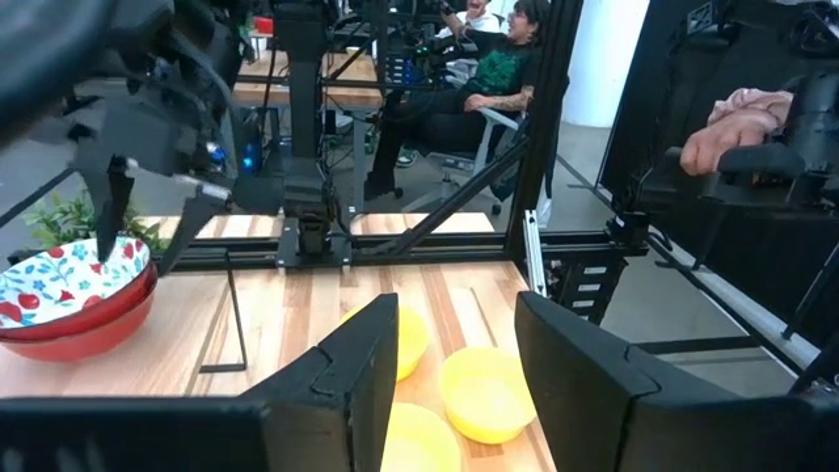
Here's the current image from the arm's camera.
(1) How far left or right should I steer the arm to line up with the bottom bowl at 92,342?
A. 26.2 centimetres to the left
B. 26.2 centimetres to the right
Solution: A
